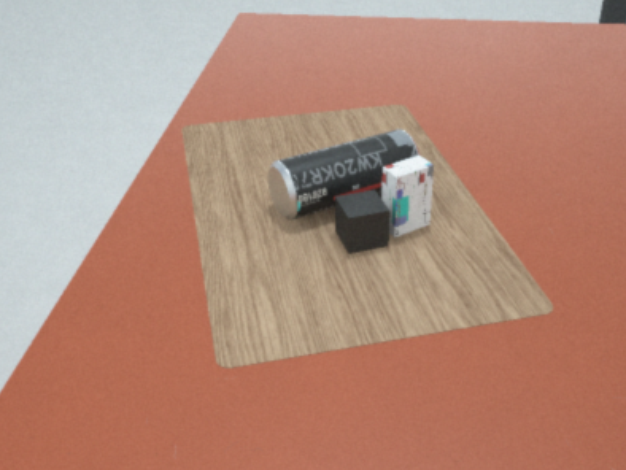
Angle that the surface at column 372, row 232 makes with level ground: 90°
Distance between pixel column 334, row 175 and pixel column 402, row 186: 65 millimeters
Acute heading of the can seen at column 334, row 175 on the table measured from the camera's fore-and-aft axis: 63°
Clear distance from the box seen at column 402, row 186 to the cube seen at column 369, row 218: 4 millimeters
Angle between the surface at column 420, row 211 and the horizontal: 90°
